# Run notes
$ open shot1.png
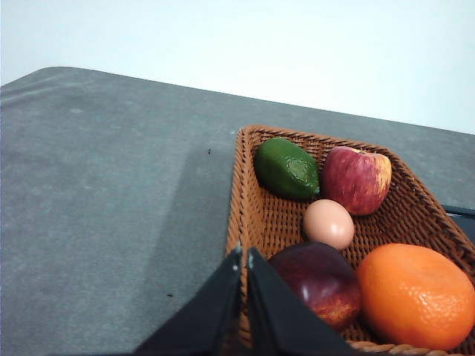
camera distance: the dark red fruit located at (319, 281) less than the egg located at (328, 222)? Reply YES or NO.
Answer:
YES
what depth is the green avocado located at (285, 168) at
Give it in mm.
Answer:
357
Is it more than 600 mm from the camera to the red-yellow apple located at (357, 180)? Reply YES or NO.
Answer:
NO
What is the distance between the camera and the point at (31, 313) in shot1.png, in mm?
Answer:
227
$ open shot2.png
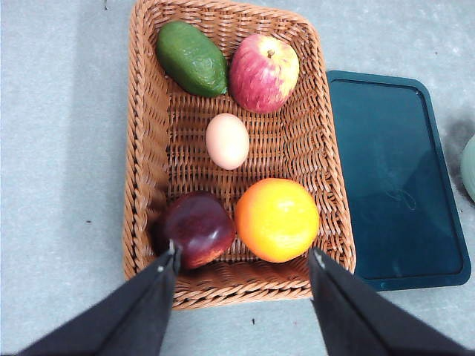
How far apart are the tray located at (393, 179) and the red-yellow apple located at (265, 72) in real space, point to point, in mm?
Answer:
213
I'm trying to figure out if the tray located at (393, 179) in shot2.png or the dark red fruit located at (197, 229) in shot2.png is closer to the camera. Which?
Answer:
dark red fruit
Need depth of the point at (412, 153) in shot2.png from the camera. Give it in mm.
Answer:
434
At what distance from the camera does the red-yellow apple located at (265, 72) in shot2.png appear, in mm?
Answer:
322
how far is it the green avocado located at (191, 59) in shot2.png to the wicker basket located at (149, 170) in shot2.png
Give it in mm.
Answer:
118
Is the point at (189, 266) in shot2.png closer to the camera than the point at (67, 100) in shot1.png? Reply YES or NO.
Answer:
YES
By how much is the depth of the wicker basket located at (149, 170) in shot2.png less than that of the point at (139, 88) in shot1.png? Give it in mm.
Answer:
358
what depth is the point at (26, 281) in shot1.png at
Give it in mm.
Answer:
247
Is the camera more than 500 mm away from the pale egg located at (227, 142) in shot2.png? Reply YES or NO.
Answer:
NO
